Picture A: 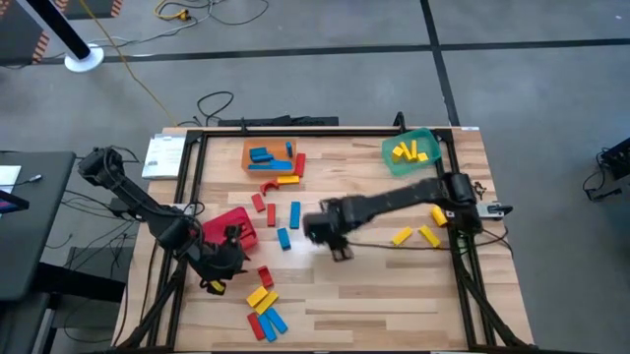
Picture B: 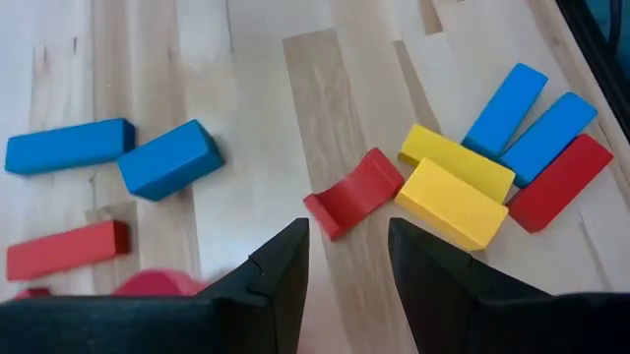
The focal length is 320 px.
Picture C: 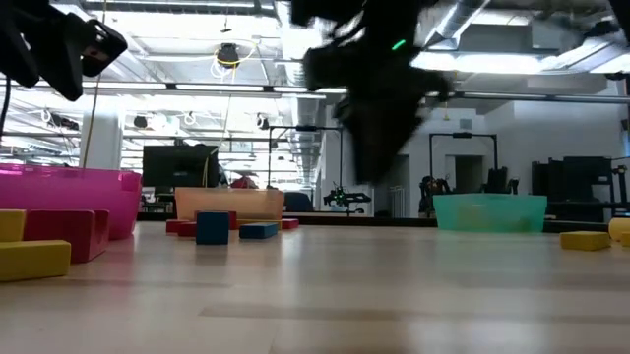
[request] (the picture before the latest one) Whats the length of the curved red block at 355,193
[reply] 6.0 centimeters or so.
